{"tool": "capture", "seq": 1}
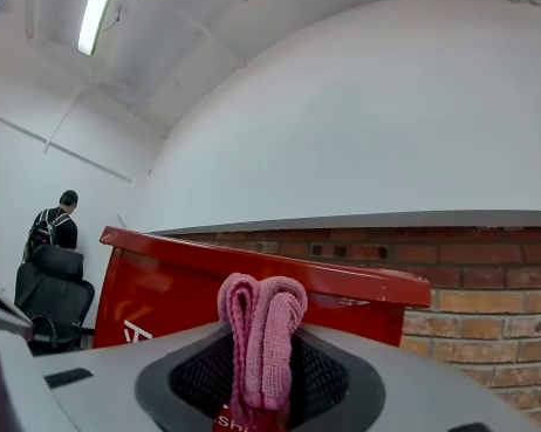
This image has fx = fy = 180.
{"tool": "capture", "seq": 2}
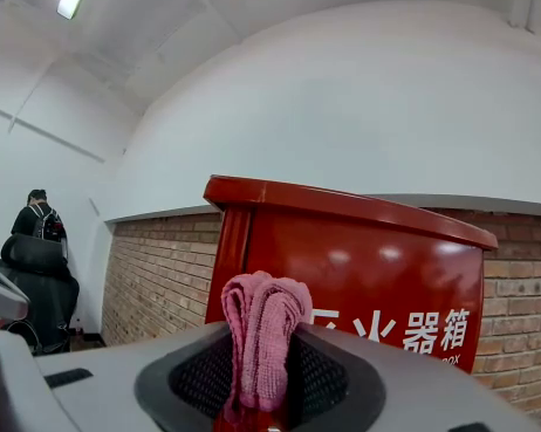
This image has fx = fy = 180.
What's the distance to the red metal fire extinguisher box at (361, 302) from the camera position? 12.7 centimeters
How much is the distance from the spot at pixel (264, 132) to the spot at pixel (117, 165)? 220.9 centimeters
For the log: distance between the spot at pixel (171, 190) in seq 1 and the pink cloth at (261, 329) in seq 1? 144.0 centimeters
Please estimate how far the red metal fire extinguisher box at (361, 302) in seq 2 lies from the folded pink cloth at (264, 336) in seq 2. 9.7 centimeters
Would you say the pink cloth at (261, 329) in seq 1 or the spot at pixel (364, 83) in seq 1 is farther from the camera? The spot at pixel (364, 83) in seq 1
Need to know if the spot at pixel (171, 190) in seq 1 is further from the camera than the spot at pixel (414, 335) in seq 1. Yes
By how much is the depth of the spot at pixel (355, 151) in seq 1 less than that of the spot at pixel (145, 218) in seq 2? 72.0 centimeters
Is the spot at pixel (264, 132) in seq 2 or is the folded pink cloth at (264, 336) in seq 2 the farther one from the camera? The spot at pixel (264, 132) in seq 2
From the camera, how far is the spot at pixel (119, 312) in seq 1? 14.4 centimeters
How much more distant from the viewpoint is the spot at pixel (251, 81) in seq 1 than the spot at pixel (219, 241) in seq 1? 29.1 centimeters
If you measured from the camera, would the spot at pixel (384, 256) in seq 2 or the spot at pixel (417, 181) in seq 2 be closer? The spot at pixel (384, 256) in seq 2
